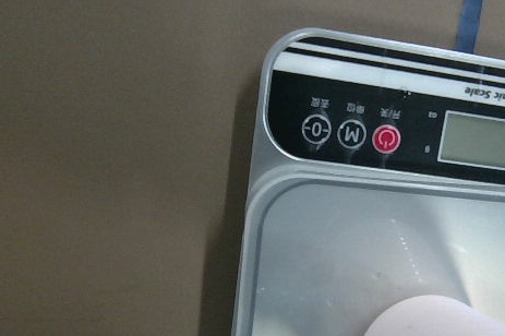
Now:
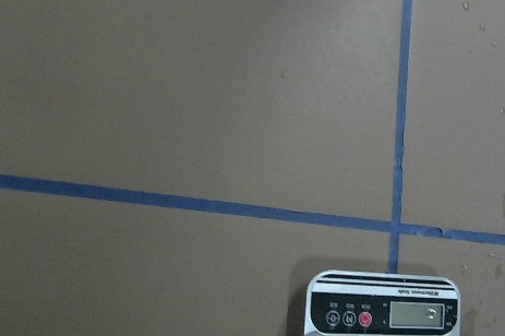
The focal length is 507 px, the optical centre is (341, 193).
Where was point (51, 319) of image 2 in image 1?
out of view
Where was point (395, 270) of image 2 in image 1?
[468, 50]
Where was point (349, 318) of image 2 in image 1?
[352, 132]
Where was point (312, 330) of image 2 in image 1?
[269, 147]
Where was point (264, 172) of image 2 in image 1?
out of view
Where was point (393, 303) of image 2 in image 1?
[451, 115]
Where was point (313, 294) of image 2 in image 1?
[276, 74]
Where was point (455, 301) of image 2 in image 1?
out of view
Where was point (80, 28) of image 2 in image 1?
out of view
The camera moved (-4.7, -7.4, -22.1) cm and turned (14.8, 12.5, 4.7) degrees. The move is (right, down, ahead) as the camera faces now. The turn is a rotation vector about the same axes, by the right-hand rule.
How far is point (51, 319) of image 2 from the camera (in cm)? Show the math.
In image 1: out of view, so can't triangulate
Depth ~ 36.2 cm
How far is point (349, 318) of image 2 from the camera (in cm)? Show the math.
In image 1: (352, 132)
Lens distortion: small
Corrected for the turn = (352, 132) rotated by (-14.8, -12.5, -4.7) degrees = (240, 268)
Parallax in x = 240 - 349 = -109 px
Pixels from centre = 240 - 341 = -101 px
Depth = (focal length * move right - pixels from centre * move ahead) / parallax = (507 * (-4.7) - (-101) * (-22.1)) / (-109) = (-2382.9 - 2232.1) / (-109) = -4615 / (-109) = 42.3 cm
